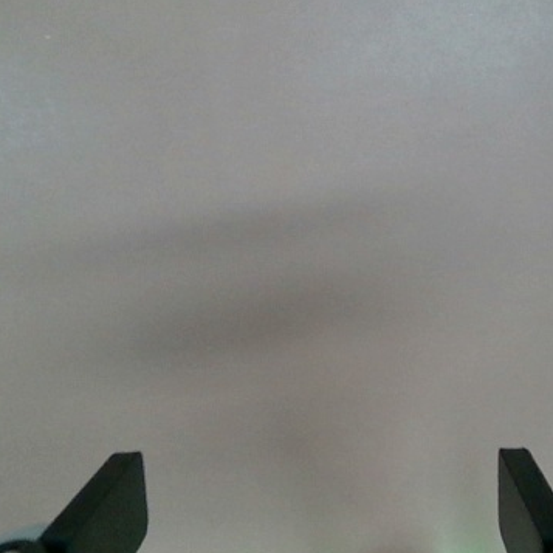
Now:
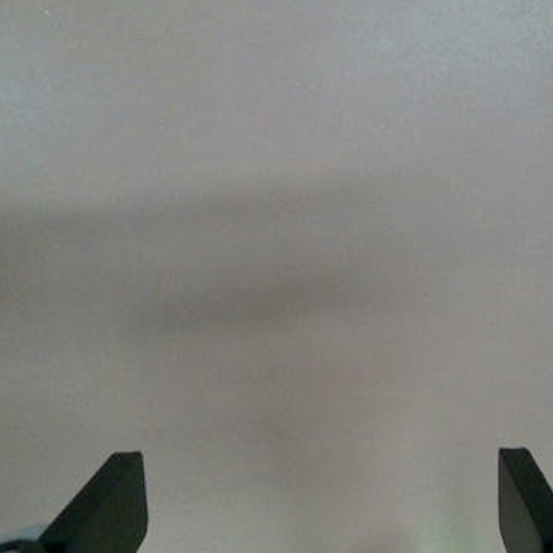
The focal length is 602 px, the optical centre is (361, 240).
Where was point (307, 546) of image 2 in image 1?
[323, 546]
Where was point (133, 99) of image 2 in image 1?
[134, 116]
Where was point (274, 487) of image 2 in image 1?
[288, 488]
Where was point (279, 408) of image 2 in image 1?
[289, 410]
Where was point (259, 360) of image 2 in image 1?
[267, 363]
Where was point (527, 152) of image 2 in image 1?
[516, 146]
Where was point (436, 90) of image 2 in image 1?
[424, 91]
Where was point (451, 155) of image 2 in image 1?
[443, 153]
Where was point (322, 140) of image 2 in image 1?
[318, 145]
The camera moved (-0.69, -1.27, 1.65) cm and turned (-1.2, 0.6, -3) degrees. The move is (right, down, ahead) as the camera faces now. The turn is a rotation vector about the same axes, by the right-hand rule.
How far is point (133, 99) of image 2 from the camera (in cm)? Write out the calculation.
In image 1: (134, 116)
Lens distortion: small
Without the rotation = (134, 116) rotated by (1.2, -0.6, 3) degrees = (133, 90)
Shift in y = 90 - 99 = -9 px, too small to triangulate
Depth by eye ≈ 59.1 cm
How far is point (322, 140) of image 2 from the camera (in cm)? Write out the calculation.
In image 1: (318, 145)
Lens distortion: small
Without the rotation = (318, 145) rotated by (1.2, -0.6, 3) degrees = (317, 130)
Shift in y = 130 - 140 = -10 px
Pixels from centre = 130 - 240 = -110 px
Depth = (focal length · move down - pixels from centre · move ahead) / shift = (602 · (-1.27) - (-110) · 1.65) / (-10) = (-764.54 - (-181.5)) / (-10) = -583.04 / (-10) = 58.3 cm
